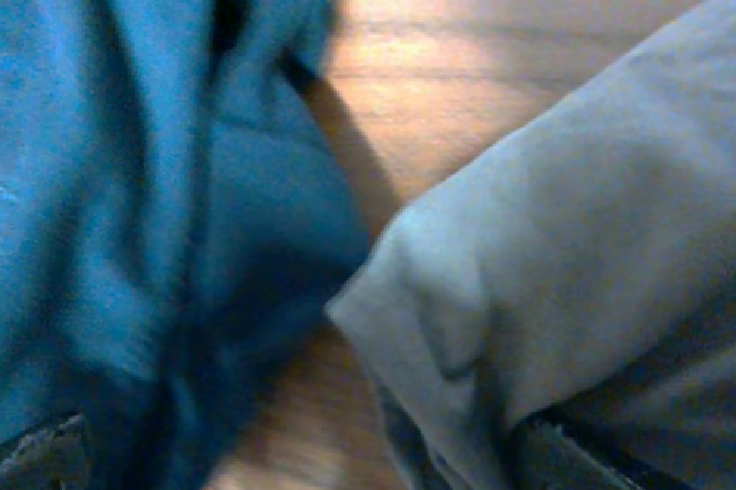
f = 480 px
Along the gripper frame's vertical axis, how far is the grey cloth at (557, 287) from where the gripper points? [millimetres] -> 27 millimetres up
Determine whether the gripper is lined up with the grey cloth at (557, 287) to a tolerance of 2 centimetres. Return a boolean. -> false
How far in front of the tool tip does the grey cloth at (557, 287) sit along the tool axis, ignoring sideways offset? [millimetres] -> about 13 millimetres
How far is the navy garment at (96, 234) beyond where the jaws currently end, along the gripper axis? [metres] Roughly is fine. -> about 0.03 metres
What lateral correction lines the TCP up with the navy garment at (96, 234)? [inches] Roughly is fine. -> 2 inches to the left
